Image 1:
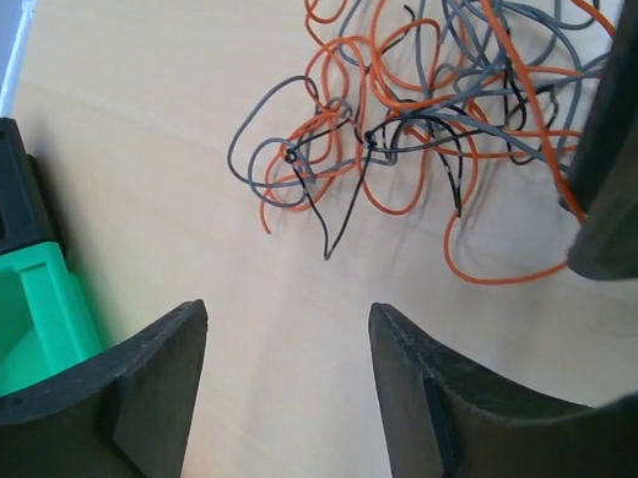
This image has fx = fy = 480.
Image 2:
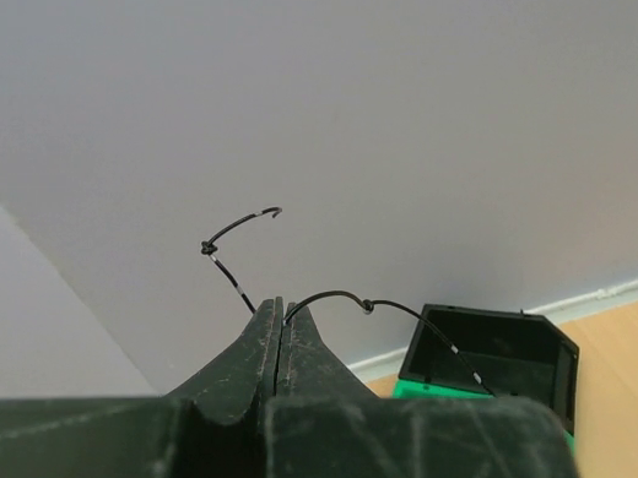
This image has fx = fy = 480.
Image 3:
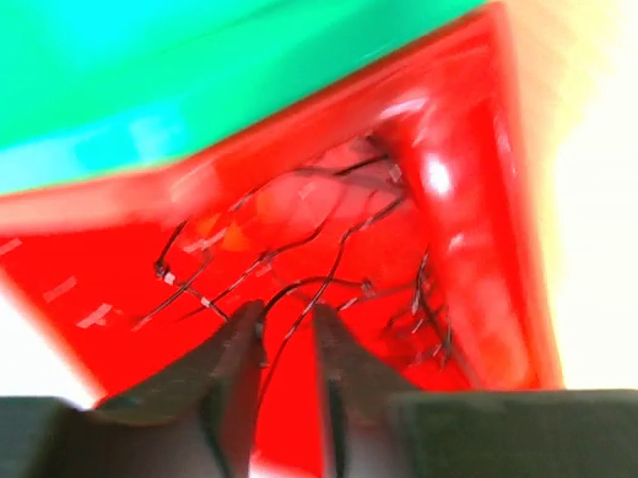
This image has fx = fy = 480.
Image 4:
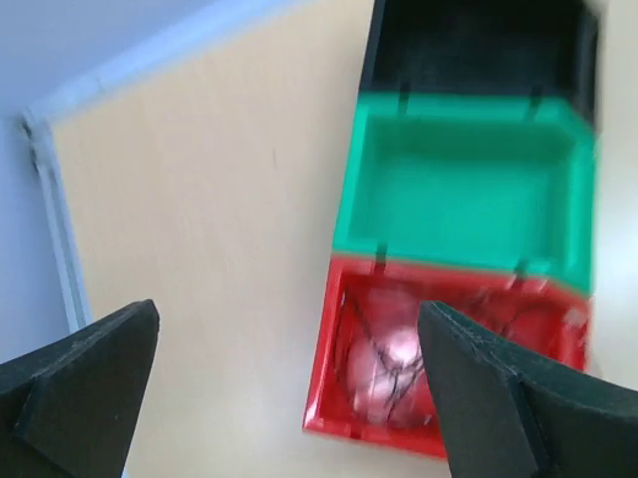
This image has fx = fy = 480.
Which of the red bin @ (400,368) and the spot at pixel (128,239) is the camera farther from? spot at pixel (128,239)
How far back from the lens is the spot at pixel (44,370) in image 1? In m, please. 0.368
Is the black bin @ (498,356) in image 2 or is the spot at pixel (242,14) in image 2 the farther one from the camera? black bin @ (498,356) in image 2
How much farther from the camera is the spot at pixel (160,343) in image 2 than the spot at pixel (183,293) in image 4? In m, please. 0.157
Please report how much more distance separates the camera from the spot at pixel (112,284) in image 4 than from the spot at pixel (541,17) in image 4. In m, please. 0.072
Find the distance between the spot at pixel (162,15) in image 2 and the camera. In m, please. 0.401
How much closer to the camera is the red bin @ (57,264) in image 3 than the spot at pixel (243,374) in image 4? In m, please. 0.227
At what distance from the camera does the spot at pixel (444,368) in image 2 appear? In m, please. 0.624
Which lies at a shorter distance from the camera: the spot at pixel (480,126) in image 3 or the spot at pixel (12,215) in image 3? spot at pixel (480,126) in image 3
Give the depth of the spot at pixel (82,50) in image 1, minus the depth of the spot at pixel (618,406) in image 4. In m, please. 0.301
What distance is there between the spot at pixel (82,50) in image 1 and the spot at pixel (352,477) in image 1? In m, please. 0.358
